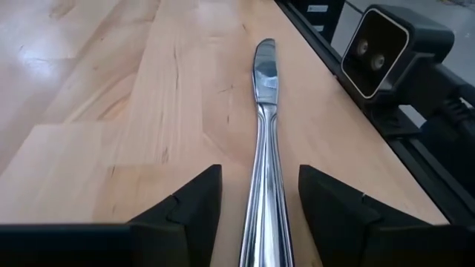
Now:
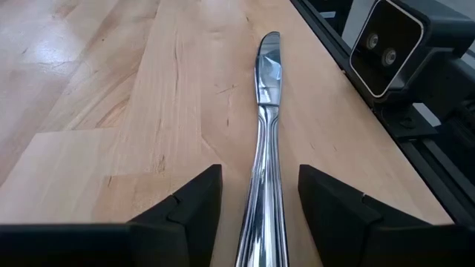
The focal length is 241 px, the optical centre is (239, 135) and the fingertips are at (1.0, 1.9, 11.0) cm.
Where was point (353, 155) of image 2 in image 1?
[347, 154]
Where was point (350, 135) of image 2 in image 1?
[344, 135]
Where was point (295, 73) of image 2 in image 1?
[290, 76]
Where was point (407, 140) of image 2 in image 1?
[396, 138]
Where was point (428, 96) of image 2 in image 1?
[414, 96]
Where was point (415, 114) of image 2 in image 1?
[401, 115]
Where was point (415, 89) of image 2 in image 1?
[401, 91]
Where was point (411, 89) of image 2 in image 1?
[398, 91]
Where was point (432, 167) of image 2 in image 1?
[419, 163]
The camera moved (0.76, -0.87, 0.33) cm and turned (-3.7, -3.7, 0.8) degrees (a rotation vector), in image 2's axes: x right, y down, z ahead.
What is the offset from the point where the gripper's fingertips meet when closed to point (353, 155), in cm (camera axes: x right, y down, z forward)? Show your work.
Match in image 1: (347, 154)
Lens distortion: small
With the camera's turn undone = (347, 154) rotated by (3.7, 3.7, -0.8) degrees = (366, 137)
Parallax in y = 137 - 155 = -18 px
Pixels from centre = 137 - 135 = 2 px
Depth = (focal length × move down - pixels from centre × move ahead) / parallax = (241 × (-0.87) - 2 × 0.33) / (-18) = (-209.67 - 0.66) / (-18) = -210.33 / (-18) = 11.7 cm
Right of the camera = (x - centre x) × depth / focal length = (353 - 239) × 11.7 / 241 = 5.5 cm
Down from the camera = (y - centre y) × depth / focal length = (155 - 135) × 11.7 / 241 = 1.0 cm
From the fingertips = (right, down, depth) - fingertips = (5.5, 1.0, 11.7) - (1.0, 1.9, 11.0) = (4.5, -0.9, 0.7) cm
If I closed now, would that point be between the fingertips? maybe
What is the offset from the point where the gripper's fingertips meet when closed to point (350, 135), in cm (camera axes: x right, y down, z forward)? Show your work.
Match in image 1: (344, 135)
Lens distortion: small
With the camera's turn undone = (344, 135) rotated by (3.7, 3.7, -0.8) degrees = (363, 118)
Parallax in y = 118 - 135 = -17 px
Pixels from centre = 118 - 135 = -17 px
Depth = (focal length × move down - pixels from centre × move ahead) / parallax = (241 × (-0.87) - (-17) × 0.33) / (-17) = (-209.67 - (-5.61)) / (-17) = -204.06 / (-17) = 12.0 cm
Right of the camera = (x - centre x) × depth / focal length = (350 - 239) × 12.0 / 241 = 5.5 cm
Down from the camera = (y - centre y) × depth / focal length = (135 - 135) × 12.0 / 241 = 0.0 cm
From the fingertips = (right, down, depth) - fingertips = (5.5, 0.0, 12.0) - (1.0, 1.9, 11.0) = (4.5, -1.9, 1.0) cm
If I closed now, would that point be between the fingertips? no
